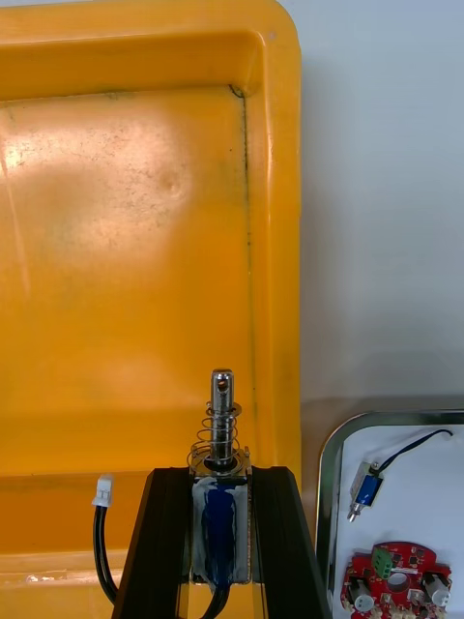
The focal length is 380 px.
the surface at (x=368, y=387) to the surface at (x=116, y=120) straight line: 25 centimeters
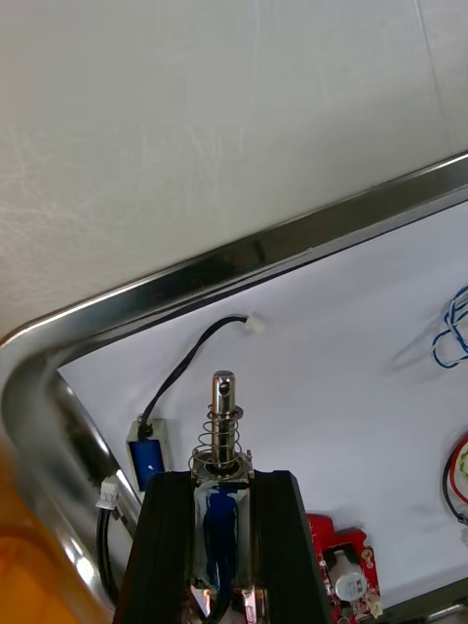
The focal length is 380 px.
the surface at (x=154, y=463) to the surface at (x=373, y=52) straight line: 19 centimeters
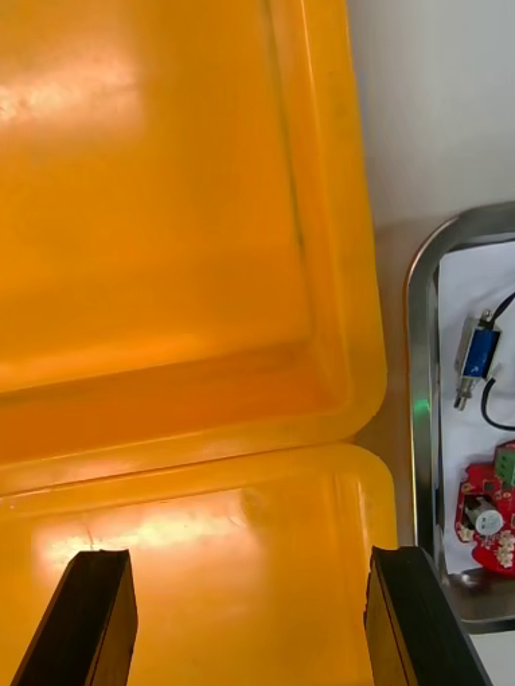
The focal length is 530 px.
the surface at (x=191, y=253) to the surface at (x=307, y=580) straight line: 22 centimeters
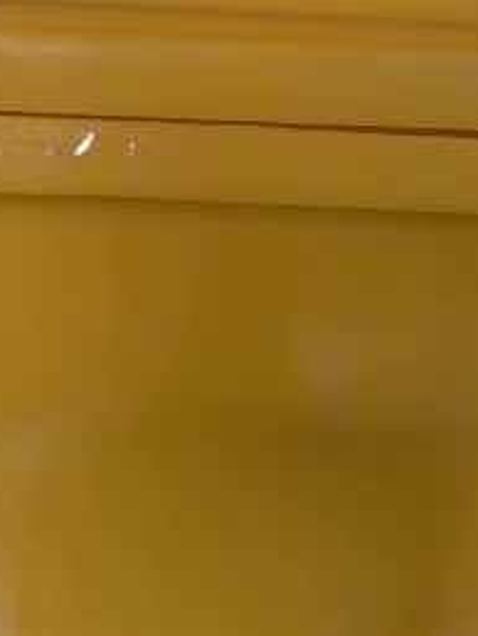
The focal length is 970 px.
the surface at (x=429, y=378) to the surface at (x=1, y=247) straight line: 13 centimeters
